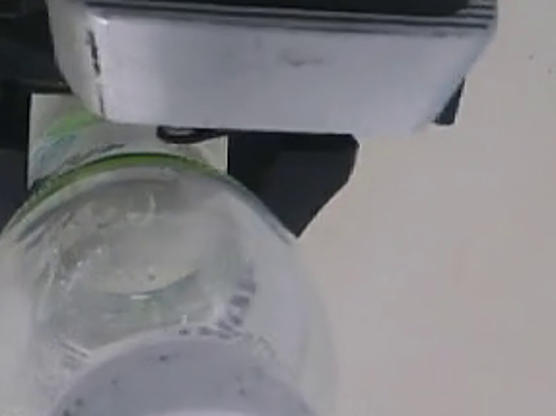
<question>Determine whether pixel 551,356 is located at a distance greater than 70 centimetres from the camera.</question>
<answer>no</answer>
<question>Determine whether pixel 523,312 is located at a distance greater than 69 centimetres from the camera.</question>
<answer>no</answer>
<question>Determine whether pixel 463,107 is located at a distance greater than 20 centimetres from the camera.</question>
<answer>yes</answer>
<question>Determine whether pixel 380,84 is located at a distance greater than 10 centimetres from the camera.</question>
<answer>yes</answer>
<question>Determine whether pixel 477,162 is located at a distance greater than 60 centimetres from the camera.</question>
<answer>no</answer>
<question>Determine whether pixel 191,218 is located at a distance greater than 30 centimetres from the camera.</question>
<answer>no</answer>
